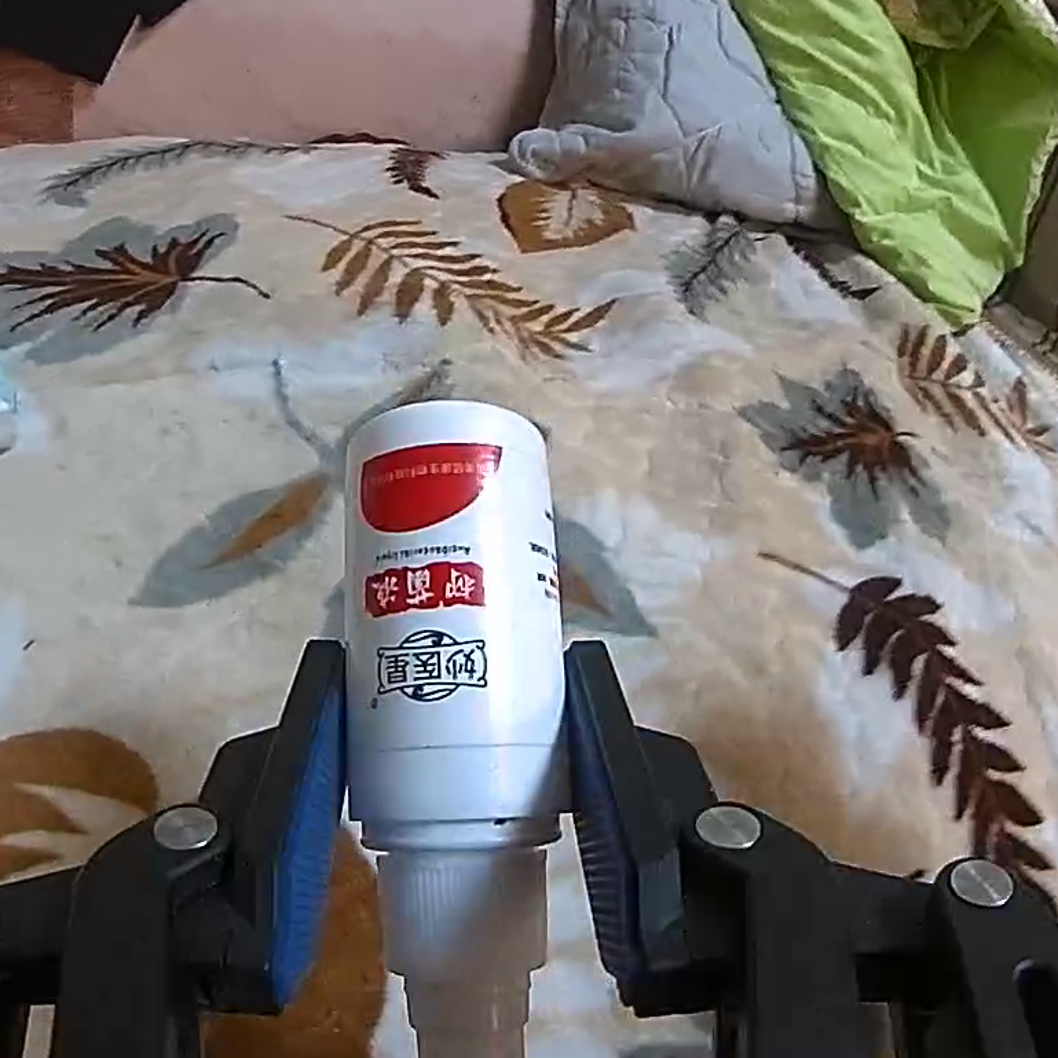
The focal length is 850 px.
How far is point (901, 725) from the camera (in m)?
0.233
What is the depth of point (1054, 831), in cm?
20.5
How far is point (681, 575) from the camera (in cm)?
27.8
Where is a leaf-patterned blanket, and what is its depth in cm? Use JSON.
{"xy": [824, 614], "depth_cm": 27.4}
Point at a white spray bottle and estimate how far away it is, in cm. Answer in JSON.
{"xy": [458, 782], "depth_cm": 9.4}
